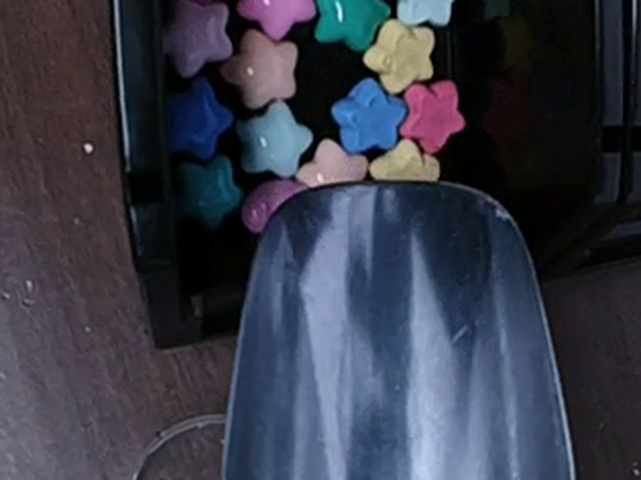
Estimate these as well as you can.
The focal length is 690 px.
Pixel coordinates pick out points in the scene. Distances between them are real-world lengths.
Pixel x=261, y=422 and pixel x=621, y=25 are 125 millimetres apart.
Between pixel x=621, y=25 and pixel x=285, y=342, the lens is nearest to pixel x=285, y=342.
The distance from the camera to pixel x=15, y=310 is 209 millimetres.
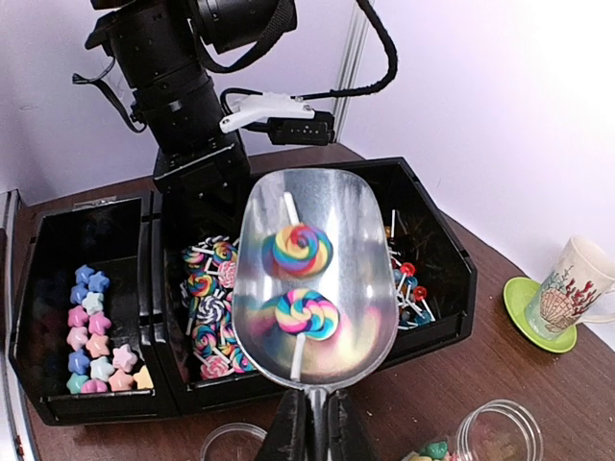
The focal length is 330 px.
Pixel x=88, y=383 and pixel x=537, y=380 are 492 millimetres apart.
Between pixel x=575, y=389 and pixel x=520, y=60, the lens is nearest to pixel x=575, y=389.
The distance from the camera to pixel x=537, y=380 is 320 millimetres.
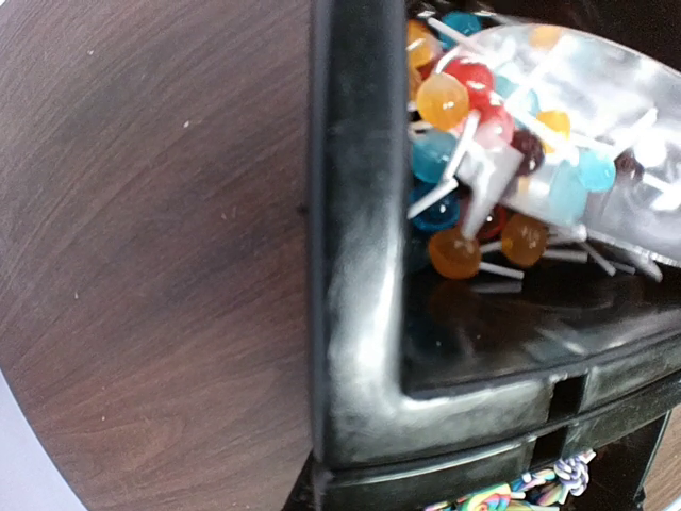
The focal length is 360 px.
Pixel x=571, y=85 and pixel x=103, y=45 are 264 millimetres apart.
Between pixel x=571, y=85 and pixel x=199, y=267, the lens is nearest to pixel x=571, y=85.
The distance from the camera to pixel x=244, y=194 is 170 millimetres.
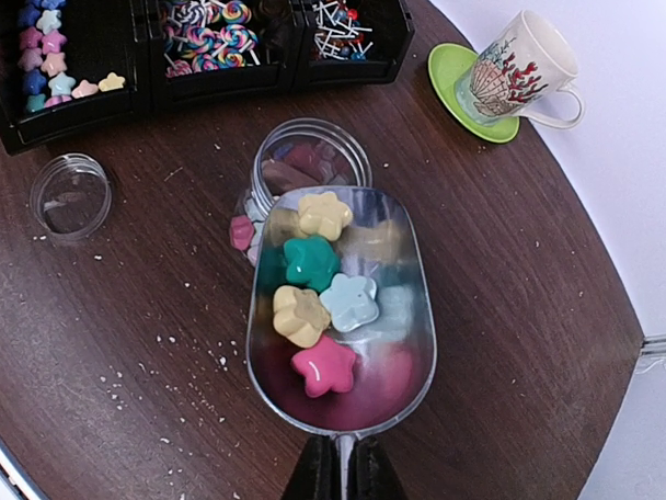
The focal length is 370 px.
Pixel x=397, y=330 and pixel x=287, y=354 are 37 millimetres apart.
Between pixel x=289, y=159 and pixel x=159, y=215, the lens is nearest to pixel x=289, y=159.
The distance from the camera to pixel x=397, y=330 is 122 millimetres.
